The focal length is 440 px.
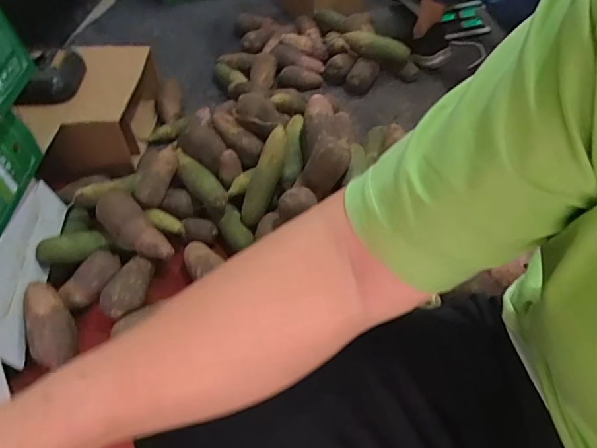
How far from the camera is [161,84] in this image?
1.29m

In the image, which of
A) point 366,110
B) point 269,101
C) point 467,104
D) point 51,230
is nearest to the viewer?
point 467,104

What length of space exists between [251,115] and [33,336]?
1.974ft

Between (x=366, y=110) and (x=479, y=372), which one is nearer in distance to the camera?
(x=479, y=372)

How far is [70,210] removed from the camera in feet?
3.04

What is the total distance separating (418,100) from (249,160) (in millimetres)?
557

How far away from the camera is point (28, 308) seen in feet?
2.47

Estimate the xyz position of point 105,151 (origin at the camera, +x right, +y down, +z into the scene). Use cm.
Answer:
(-47.2, -17.7, 106.6)

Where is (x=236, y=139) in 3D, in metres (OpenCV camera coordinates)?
(-0.140, -0.190, 0.986)

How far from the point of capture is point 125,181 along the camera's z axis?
92.2cm

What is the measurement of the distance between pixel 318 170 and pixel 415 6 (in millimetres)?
1059

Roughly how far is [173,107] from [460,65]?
0.88 metres

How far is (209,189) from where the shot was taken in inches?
35.64

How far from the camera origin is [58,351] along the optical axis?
722 millimetres

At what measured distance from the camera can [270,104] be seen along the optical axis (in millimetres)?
1008

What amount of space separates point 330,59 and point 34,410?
1.25m

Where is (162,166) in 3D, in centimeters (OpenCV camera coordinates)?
(-29.1, -12.3, 93.8)

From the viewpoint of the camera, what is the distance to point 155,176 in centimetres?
93.0

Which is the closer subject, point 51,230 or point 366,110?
point 51,230

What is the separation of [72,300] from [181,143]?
412 millimetres

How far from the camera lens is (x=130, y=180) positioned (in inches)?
36.39

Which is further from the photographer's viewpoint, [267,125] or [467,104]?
[267,125]

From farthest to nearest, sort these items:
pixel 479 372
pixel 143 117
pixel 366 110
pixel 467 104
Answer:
pixel 143 117
pixel 366 110
pixel 479 372
pixel 467 104
